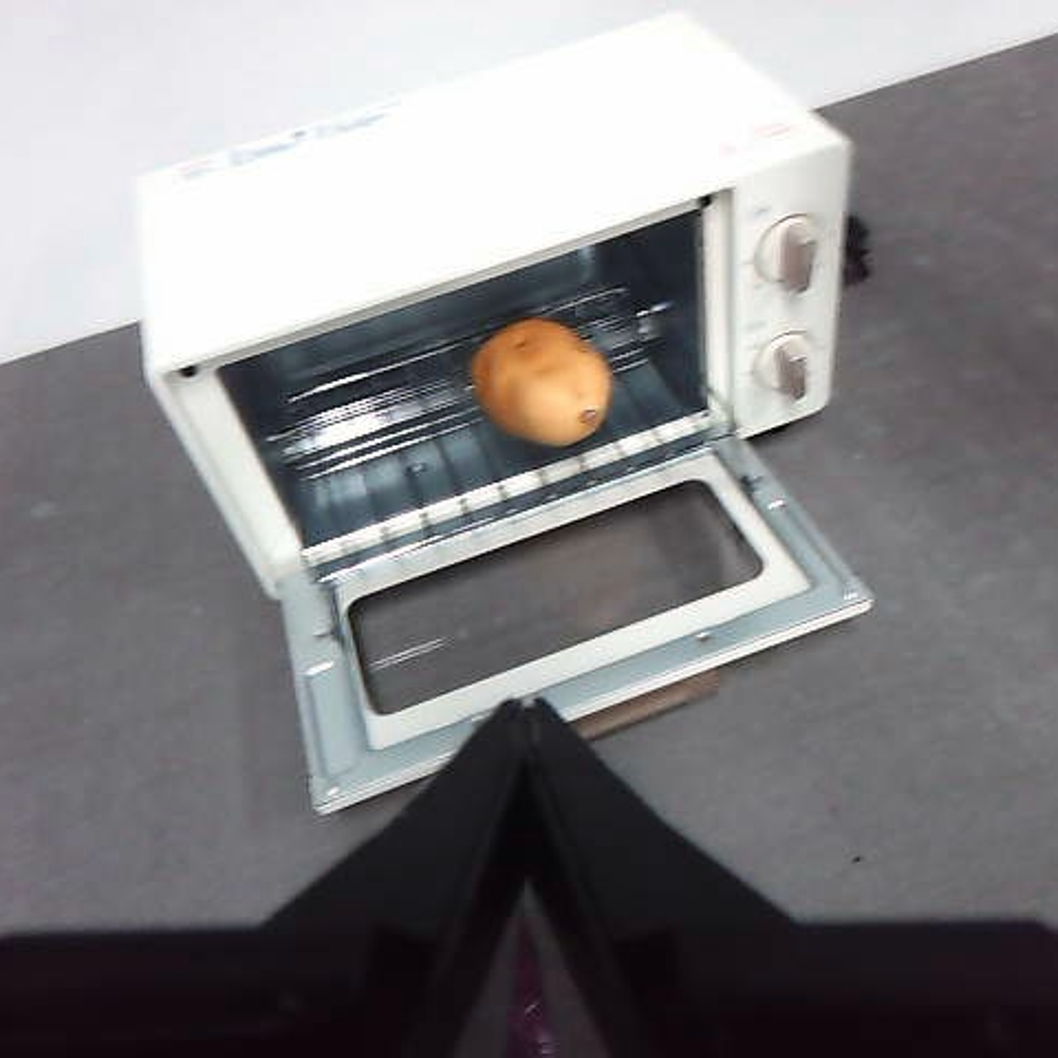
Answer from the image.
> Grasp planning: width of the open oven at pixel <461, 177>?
36.1 centimetres or so.
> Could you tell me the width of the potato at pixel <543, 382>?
I'd put it at 7.8 centimetres.
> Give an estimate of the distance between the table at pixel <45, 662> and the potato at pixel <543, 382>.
Just about 36.5 centimetres.
